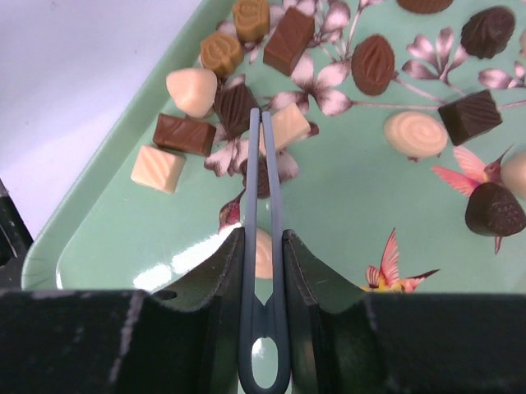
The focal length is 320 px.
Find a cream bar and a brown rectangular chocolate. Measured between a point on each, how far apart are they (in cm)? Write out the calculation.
Cream bar: pixel (158, 168), depth ~ 19.6 cm
Brown rectangular chocolate: pixel (288, 44), depth ~ 19.4 cm
Gap across the image ~ 10.9 cm
Depth gap = 19.6 - 19.4 = 0.2 cm
Distance = sqrt(gap across the image**2 + depth gap**2) = sqrt(10.9**2 + 0.2**2) = 10.9 cm
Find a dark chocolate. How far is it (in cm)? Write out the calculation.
Pixel: (470, 116)
Opposite edges: (462, 98), (479, 134)
Apparent size = sqrt((479 - 462)**2 + (134 - 98)**2) = 40 px
True size ~ 2.4 cm
Depth = focal length * true size / apparent size = 320 * 2.4 / 40 = 19.2 cm
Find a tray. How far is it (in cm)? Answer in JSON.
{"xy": [117, 233], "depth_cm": 21.2}
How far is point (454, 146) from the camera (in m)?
0.20
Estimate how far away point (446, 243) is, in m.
0.20
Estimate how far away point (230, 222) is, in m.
0.21
